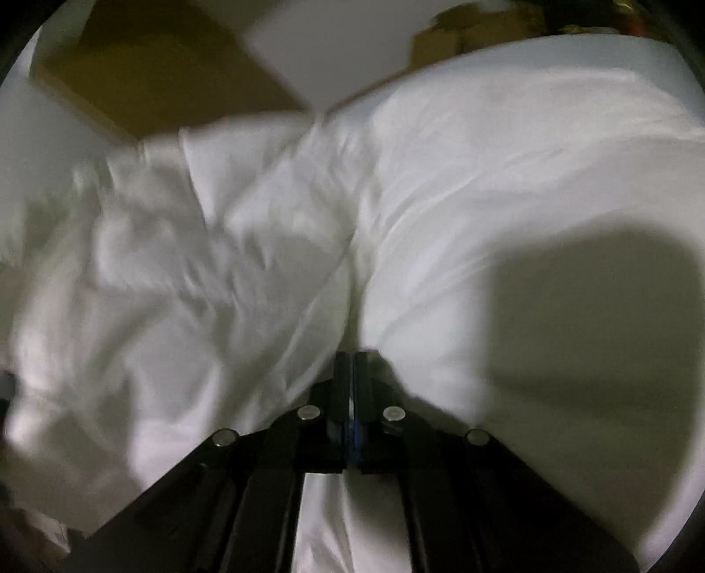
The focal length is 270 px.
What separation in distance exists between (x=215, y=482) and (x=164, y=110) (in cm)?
111.8

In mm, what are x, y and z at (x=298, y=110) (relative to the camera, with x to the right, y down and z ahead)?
(-315, -1132, 1405)

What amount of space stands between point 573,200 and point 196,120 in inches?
45.37

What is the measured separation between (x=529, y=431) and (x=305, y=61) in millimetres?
1796

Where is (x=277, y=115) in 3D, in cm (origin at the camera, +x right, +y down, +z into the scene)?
(-39.0, -95.4, 120.9)

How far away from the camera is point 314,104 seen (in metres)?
1.432

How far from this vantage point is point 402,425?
7.3 cm

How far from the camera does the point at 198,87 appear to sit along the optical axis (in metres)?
0.774

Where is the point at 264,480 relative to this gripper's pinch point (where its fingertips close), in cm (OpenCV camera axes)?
(-2.1, 0.8, -7.8)

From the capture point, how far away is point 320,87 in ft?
4.307

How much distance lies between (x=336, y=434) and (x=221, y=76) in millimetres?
1487

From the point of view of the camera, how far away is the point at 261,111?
3.609 feet

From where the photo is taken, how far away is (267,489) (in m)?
0.048

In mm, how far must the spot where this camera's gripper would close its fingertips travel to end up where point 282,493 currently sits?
84

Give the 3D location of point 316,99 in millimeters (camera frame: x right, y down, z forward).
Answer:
(-208, -1213, 1400)

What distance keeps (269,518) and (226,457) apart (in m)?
0.026

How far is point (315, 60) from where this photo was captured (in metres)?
1.147

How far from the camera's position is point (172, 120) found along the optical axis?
67.6 centimetres

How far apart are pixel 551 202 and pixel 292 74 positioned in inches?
69.55

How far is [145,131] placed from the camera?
22.99 inches
